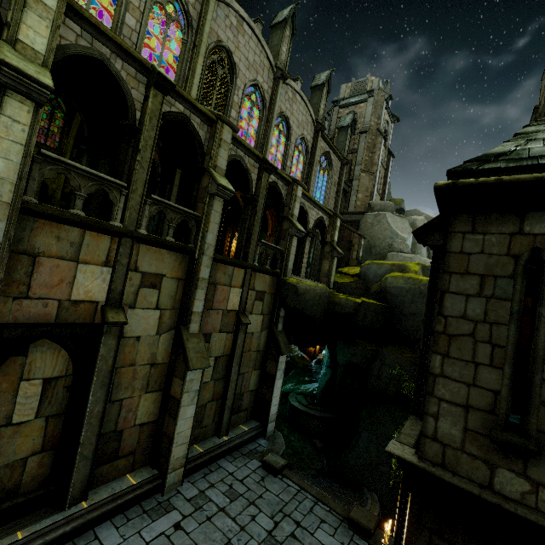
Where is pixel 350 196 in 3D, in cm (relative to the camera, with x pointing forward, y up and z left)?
(2977, 833, -851)

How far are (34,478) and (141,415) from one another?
9.74 ft

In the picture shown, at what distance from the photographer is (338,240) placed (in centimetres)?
2967

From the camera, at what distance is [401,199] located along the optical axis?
36.4 meters

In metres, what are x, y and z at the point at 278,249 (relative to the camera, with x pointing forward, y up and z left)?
(15.14, 1.30, -0.35)

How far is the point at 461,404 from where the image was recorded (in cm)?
389

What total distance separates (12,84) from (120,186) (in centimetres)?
296

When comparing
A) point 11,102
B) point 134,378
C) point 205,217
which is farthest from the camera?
point 205,217

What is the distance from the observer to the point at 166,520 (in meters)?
8.60

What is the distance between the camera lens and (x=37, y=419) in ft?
23.9

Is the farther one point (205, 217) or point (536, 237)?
point (205, 217)

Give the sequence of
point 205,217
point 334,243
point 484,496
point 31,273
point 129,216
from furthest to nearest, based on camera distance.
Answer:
point 334,243, point 205,217, point 129,216, point 31,273, point 484,496

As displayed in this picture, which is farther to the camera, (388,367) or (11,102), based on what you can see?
(388,367)

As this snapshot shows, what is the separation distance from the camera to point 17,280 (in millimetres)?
6676

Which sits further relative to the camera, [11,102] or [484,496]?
[11,102]

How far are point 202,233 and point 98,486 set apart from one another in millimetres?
9027

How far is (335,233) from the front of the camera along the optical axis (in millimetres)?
20641

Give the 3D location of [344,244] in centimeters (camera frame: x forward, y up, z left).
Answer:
(2920, 297, -771)

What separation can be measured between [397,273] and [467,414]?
15.7 metres

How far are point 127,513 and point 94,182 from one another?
10.2 meters

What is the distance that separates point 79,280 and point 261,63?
1705 cm

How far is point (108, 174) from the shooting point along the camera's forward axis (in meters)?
10.6

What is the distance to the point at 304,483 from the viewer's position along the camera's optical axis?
11359 millimetres
